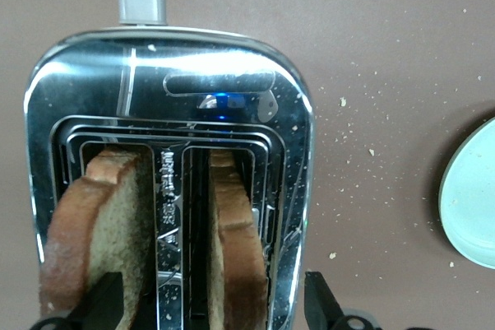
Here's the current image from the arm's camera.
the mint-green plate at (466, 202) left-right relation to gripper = right
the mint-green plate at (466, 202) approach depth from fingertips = 0.201m
